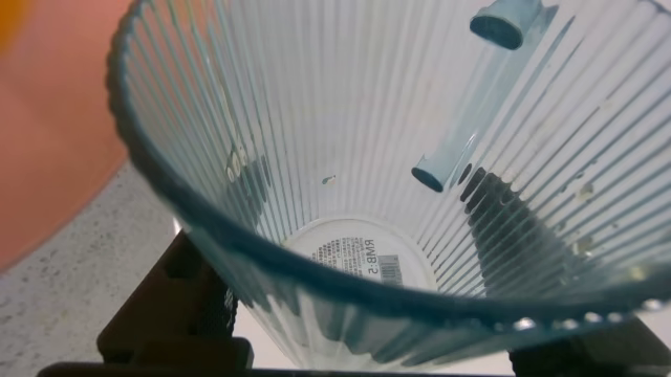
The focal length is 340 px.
Question: What's the range from the camera to the spot at column 64, row 297?
Answer: Approx. 19.3 cm.

Question: Depth to the spot at column 69, row 282, please.
Answer: Approx. 19.5 cm.

Question: Not the pixel distance, the real one: how far is the spot at column 226, row 361 from the spot at column 69, row 282?
Answer: Approx. 19.1 cm.

Question: depth of the spot at column 16, row 289
Answer: Approx. 16.1 cm.

Question: Looking at this photo, what's the depth of the spot at column 141, row 236?
Answer: Approx. 25.6 cm.

